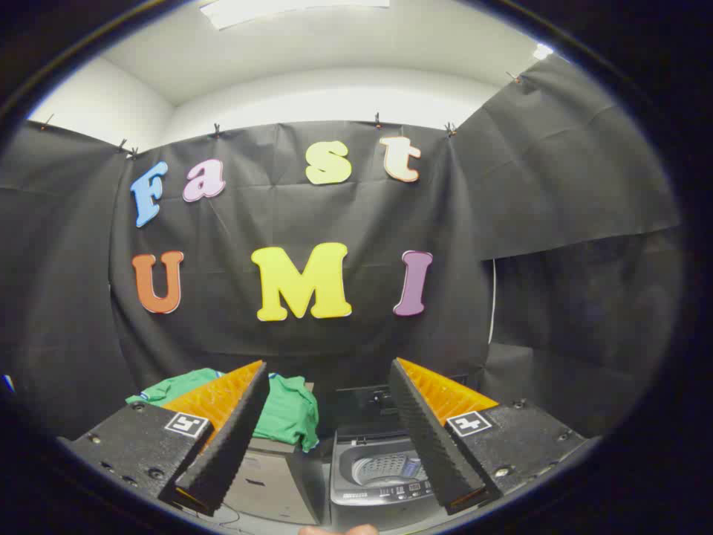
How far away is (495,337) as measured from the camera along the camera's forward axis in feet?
2.780

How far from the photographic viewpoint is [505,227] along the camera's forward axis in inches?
29.48

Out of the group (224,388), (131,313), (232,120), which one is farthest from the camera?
(232,120)

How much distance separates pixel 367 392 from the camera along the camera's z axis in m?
0.484

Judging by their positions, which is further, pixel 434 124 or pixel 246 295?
pixel 434 124

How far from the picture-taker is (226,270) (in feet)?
2.620

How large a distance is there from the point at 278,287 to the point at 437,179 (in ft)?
2.734

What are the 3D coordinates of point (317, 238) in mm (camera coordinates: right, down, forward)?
(-139, -121, 848)

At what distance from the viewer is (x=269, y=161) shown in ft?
2.754

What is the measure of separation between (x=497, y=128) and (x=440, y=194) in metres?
0.441

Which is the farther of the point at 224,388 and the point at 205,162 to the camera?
the point at 205,162

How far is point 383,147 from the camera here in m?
0.927

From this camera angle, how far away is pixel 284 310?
81.6 cm

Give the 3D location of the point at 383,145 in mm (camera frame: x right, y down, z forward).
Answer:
(134, -619, 927)

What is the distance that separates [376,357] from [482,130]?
3.801 feet

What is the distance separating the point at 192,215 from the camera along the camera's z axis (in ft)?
2.592

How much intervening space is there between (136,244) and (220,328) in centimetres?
63.0
